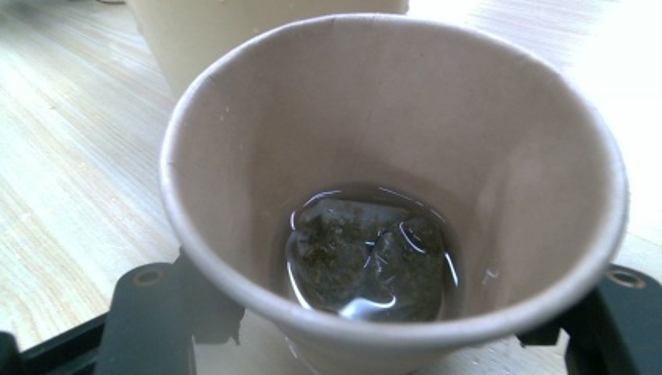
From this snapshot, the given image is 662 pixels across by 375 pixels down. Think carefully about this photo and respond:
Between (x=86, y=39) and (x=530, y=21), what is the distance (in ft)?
1.126

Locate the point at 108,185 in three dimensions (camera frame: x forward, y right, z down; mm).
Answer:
(162, -106, -1)

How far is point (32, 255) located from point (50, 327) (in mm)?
37

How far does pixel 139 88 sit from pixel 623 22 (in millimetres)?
342

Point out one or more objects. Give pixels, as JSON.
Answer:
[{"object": "brown paper cup", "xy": [391, 194]}]

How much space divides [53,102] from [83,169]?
7.6cm

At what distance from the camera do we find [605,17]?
9.98 inches

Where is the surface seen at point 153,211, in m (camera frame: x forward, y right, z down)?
(0.150, -0.078, 0.011)

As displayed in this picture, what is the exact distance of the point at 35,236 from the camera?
14.4 centimetres

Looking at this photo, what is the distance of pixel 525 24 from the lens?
25.4 cm

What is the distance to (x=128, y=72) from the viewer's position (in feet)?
0.754

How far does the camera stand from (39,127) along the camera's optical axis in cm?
19.3

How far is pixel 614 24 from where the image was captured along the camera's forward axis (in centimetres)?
24.5

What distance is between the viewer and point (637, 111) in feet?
0.597

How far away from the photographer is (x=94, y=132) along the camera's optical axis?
0.188m

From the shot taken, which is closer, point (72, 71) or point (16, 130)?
point (16, 130)

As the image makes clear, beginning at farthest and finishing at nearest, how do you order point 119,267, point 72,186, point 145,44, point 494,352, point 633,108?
point 145,44 > point 633,108 > point 72,186 > point 119,267 > point 494,352

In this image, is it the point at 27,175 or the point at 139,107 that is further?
the point at 139,107
